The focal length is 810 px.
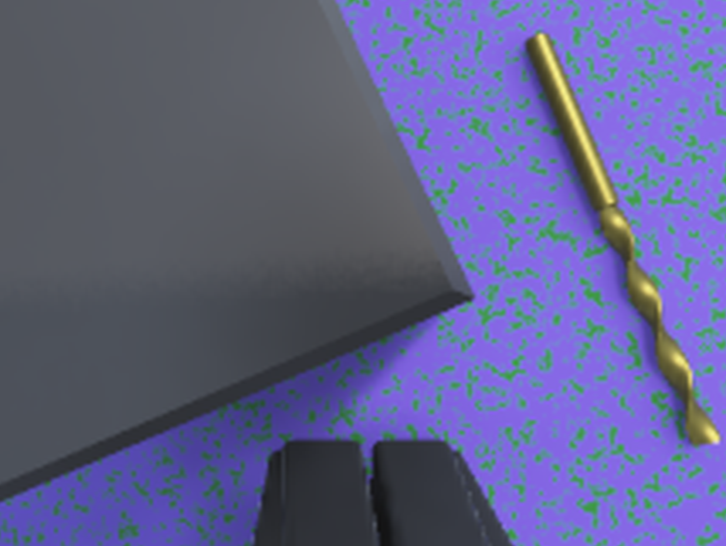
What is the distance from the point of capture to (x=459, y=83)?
0.11 meters

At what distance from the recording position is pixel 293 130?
0.146 ft

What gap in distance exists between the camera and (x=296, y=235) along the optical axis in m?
0.04

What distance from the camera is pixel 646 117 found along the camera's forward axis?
0.361ft

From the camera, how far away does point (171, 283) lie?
4.5 cm

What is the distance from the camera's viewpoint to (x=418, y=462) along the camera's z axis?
0.09m
